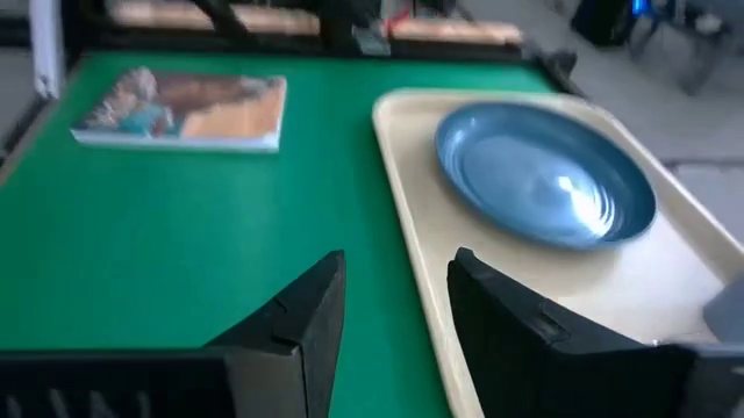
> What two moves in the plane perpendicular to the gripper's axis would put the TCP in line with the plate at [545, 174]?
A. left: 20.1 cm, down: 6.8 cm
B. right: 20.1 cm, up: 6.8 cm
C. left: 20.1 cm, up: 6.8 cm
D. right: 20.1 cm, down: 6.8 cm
D.
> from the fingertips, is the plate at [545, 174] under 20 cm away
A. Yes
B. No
B.
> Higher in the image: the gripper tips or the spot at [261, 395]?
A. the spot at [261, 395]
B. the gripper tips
B.
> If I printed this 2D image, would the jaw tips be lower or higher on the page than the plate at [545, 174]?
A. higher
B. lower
B.
